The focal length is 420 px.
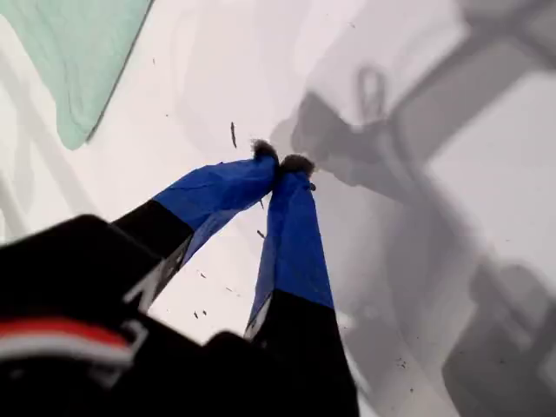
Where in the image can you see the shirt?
[79,52]

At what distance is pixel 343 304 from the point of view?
0.184 metres

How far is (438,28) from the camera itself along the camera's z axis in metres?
0.127

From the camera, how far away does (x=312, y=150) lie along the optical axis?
0.171 meters

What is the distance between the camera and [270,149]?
0.607 feet

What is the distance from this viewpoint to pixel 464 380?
0.155m

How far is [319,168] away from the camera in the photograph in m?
0.171
